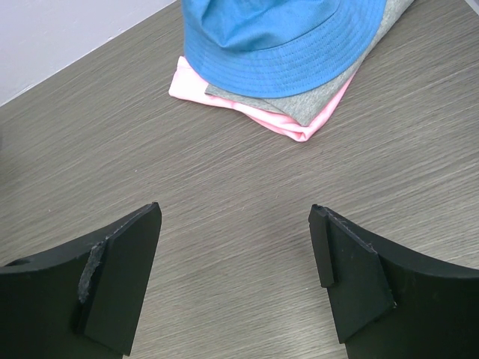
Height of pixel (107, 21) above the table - 2.8 centimetres
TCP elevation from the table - 15.6 centimetres
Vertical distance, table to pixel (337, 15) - 6.5 centimetres
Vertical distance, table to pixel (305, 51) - 5.3 centimetres
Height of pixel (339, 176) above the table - 0.0 centimetres
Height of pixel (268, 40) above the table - 6.5 centimetres
